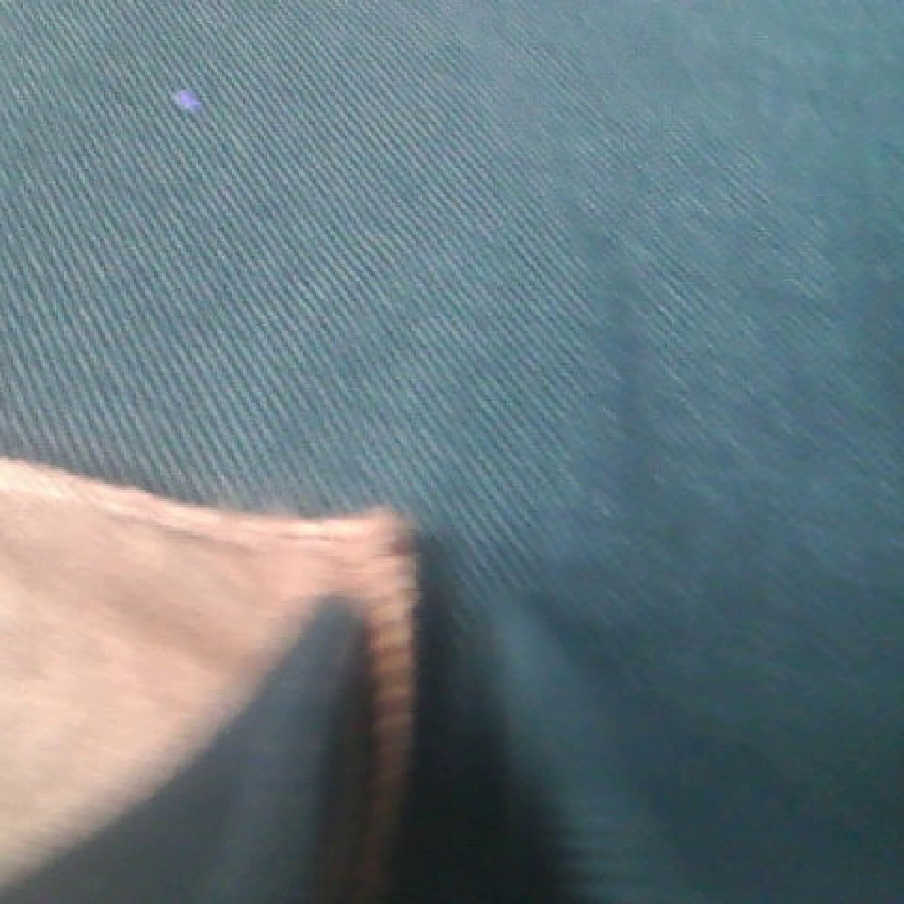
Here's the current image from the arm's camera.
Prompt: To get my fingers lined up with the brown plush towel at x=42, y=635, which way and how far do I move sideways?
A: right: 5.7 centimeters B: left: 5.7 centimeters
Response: B: left: 5.7 centimeters

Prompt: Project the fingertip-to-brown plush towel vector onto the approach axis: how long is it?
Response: 2.2 centimeters

